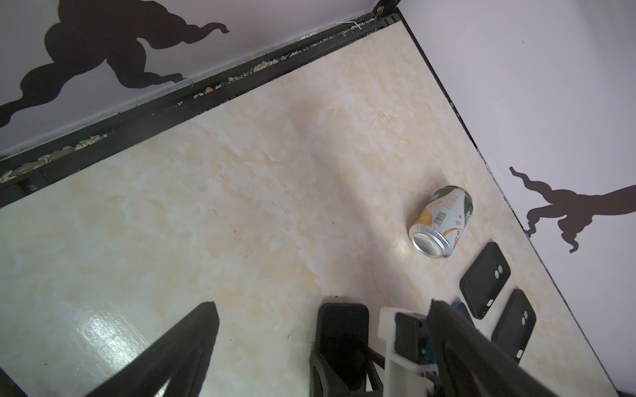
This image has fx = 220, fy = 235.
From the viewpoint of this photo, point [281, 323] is 26.0 cm away.
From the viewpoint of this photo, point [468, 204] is 35.8 cm away.
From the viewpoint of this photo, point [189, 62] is 29.0 cm away.
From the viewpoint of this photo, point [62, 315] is 18.6 cm away.
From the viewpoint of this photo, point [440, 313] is 8.5 cm away.
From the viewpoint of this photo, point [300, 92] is 33.5 cm away.
